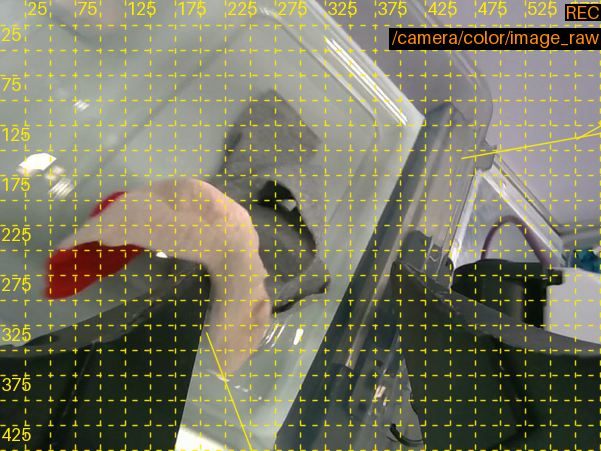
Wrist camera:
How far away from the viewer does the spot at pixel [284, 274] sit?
28.0 centimetres
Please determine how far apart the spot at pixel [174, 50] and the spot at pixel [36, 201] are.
16.7 centimetres
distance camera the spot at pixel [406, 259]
38.6 centimetres
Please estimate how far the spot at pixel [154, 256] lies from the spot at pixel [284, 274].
9.6 centimetres
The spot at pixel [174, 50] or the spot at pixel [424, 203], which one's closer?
The spot at pixel [174, 50]
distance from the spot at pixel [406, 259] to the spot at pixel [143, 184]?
26.3 centimetres
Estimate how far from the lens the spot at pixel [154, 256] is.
26.7 centimetres
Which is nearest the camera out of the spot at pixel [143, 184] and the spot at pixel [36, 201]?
The spot at pixel [36, 201]
